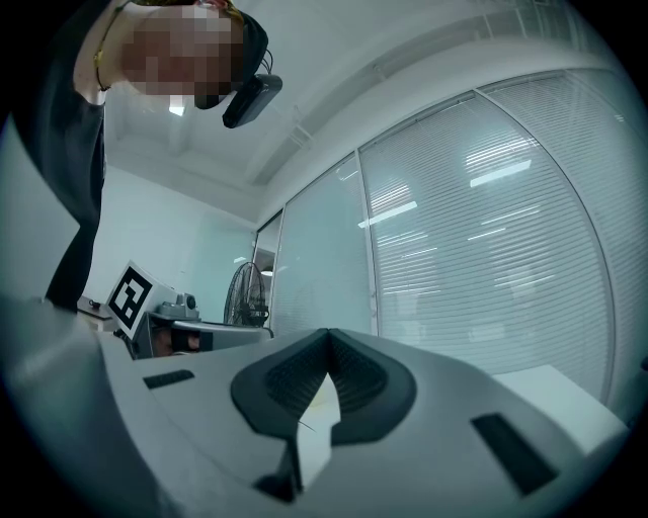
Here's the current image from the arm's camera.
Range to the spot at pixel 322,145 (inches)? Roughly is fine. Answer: about 55 in
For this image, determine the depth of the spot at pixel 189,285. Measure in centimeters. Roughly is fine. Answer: about 132 cm
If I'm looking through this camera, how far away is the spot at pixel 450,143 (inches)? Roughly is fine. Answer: about 22 in
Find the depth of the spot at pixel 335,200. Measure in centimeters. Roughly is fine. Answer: about 103 cm
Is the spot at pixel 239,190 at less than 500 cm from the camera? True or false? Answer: true
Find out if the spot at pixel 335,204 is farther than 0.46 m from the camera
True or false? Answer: true
